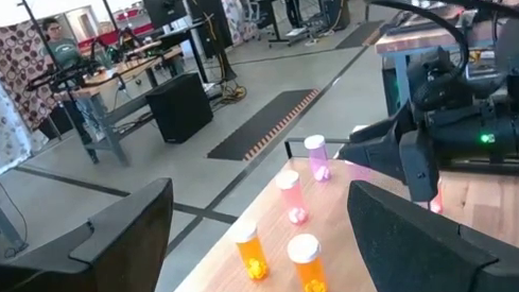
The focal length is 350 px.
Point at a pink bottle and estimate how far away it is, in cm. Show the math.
Position in the image: (288, 179)
Edges: (285, 171), (299, 225)
Size in the image = √((299 - 285)² + (225 - 171)²) = 56 px
Physical size ≈ 6.8 cm
Depth = focal length · physical size / size in the image = 350 · 6.8 / 56 = 42.5 cm
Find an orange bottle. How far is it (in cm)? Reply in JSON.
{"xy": [304, 244], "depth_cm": 29.1}
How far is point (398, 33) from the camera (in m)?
1.680
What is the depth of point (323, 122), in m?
3.005
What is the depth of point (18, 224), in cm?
296.2
